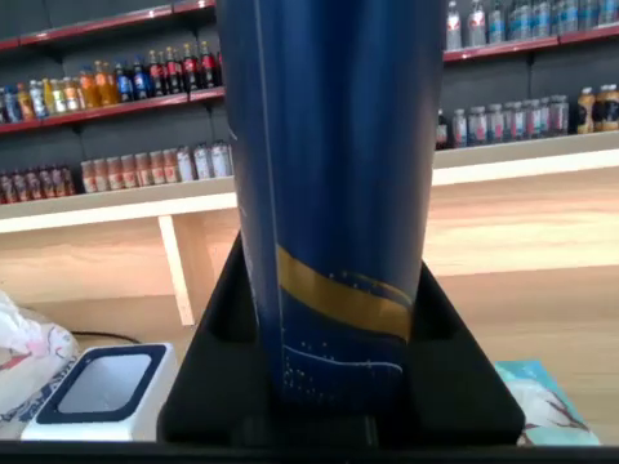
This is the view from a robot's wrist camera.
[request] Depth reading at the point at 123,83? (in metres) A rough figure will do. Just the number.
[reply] 1.9
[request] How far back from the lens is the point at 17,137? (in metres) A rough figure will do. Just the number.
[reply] 2.2
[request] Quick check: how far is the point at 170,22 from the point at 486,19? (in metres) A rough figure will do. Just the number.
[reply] 1.4
